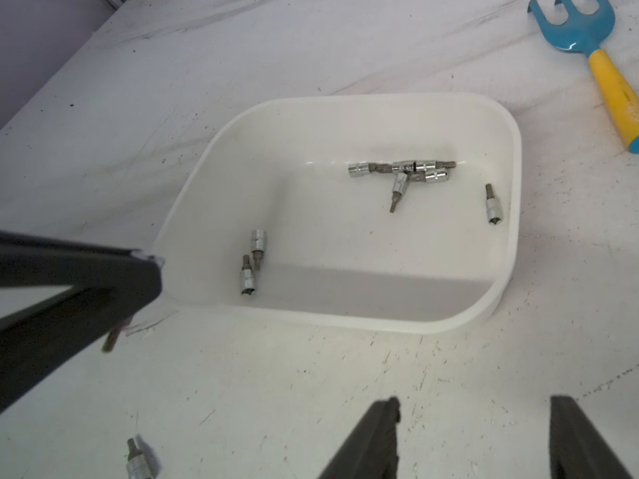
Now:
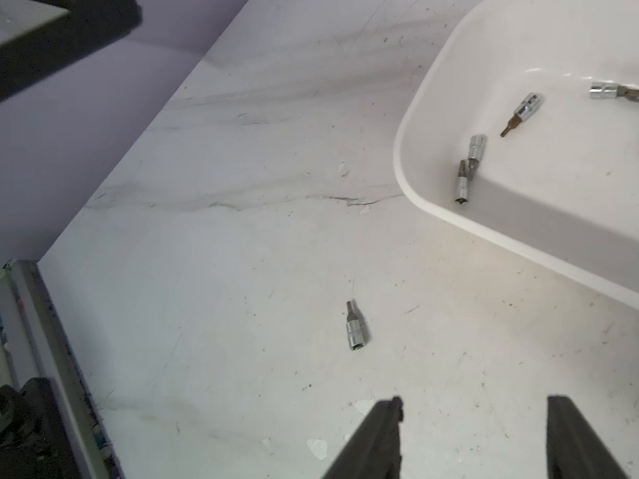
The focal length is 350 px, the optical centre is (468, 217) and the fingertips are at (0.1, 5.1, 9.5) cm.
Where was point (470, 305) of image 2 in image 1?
[267, 386]
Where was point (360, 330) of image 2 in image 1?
[146, 464]
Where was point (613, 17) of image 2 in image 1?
[343, 117]
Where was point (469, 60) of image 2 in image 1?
[232, 168]
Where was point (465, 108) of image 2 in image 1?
[240, 209]
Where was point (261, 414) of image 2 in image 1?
out of view
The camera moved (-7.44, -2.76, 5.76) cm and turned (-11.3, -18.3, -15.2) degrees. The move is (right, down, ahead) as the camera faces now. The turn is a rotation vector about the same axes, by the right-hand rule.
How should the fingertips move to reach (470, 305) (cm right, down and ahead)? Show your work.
In image 1: (267, 386)
Lens distortion: small
With the camera's turn undone = (267, 386) rotated by (11.3, 18.3, 15.2) degrees = (381, 259)
Shift in x = 381 - 470 = -89 px
Pixels from centre = 381 - 468 = -87 px
Depth = (focal length × move right - pixels from centre × move ahead) / shift = (350 × (-7.44) - (-87) × 5.76) / (-89) = (-2604 - (-501.12)) / (-89) = -2102.88 / (-89) = 23.6 cm
Right of the camera ≈ 0.1 cm
Down from the camera ≈ 5.5 cm
Offset = (right, down, depth) - fingertips = (0.1, 5.5, 23.6) - (0.1, 5.1, 9.5) = (0.0, 0.4, 14.1) cm
Between the fingers? no
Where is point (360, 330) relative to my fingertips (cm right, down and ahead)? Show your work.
In image 1: (146, 464)
Lens distortion: small
With the camera's turn undone = (146, 464) rotated by (11.3, 18.3, 15.2) degrees = (296, 283)
Shift in x = 296 - 360 = -64 px
Pixels from centre = 296 - 468 = -172 px
Depth = (focal length × move right - pixels from centre × move ahead) / shift = (350 × (-7.44) - (-172) × 5.76) / (-64) = (-2604 - (-990.72)) / (-64) = -1613.28 / (-64) = 25.2 cm
Right of the camera ≈ -7.8 cm
Down from the camera ≈ 7.6 cm
Offset = (right, down, depth) - fingertips = (-7.8, 7.6, 25.2) - (0.1, 5.1, 9.5) = (-7.9, 2.5, 15.7) cm
Between the fingers? no
